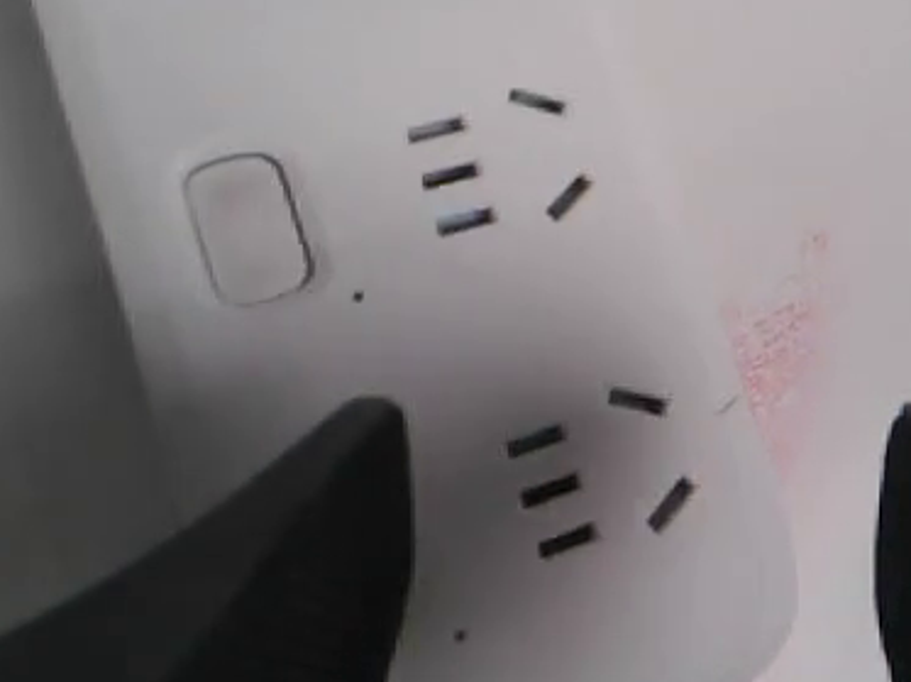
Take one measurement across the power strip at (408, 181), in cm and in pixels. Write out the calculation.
Actual size ≈ 6.7 cm
Endpoints: (121, 287), (619, 105)
Size in the image = sqrt((619 - 121)^2 + (287 - 105)^2) = 530 px
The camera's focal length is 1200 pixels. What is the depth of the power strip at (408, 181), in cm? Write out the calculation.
Depth = focal length * actual size / size in the image = 1200 * 6.7 / 530 = 15.2 cm
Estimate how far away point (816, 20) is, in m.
0.211
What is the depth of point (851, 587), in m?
0.192
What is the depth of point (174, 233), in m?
0.143
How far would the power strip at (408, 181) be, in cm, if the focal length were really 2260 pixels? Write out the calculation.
Depth = focal length * actual size / size in the image = 2260 * 6.7 / 530 = 28.6 cm
